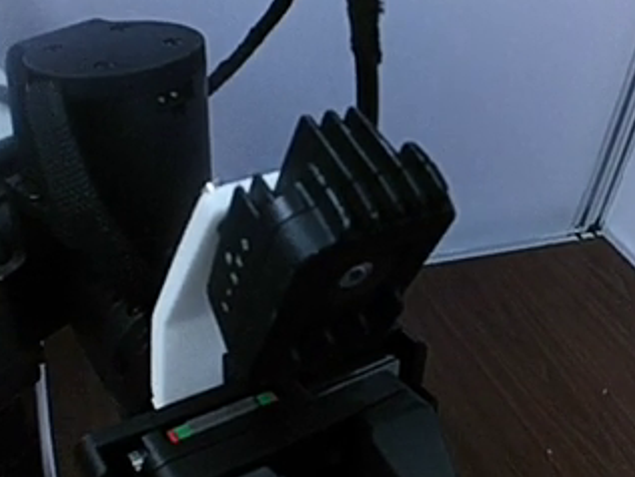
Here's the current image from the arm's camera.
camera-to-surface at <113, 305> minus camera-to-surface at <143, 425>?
5.6 centimetres.

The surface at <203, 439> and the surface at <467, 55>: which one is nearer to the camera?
The surface at <203, 439>.

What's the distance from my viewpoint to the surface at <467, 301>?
73.3 centimetres.

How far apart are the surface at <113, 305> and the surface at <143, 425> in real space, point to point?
6.5 centimetres.

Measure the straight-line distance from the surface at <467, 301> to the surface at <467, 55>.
26.9 centimetres.

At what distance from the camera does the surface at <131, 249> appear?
19.9 centimetres.

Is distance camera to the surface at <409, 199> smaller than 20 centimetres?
Yes.

